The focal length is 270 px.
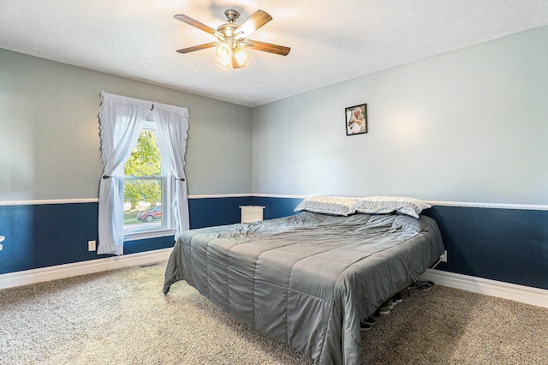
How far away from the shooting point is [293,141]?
14.4 feet

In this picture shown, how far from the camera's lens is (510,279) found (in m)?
2.57

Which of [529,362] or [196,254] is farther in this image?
[196,254]

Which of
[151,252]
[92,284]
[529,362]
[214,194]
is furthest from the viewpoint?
[214,194]

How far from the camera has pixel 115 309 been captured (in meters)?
2.34

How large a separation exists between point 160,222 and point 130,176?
2.63 ft

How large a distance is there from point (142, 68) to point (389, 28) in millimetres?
2782

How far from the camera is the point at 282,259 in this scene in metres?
1.74

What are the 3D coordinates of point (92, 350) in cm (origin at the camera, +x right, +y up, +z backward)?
(-118, -109, -178)

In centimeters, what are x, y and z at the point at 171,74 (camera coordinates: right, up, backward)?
(-132, 138, -352)

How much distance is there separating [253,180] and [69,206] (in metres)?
2.79

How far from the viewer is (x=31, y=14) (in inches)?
89.3

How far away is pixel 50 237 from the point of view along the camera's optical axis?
10.1ft

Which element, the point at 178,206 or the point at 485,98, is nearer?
the point at 485,98

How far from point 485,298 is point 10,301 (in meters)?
4.38

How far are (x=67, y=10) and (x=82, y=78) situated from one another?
1247mm

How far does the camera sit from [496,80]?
8.72 feet

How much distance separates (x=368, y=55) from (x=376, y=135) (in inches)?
37.9

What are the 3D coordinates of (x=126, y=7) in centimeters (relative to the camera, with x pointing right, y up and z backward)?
(-117, 139, -217)

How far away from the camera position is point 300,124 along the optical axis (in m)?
4.30

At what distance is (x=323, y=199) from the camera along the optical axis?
360 centimetres

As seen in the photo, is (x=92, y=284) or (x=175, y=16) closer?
(x=175, y=16)

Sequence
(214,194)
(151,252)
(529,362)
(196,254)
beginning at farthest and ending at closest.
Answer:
(214,194), (151,252), (196,254), (529,362)
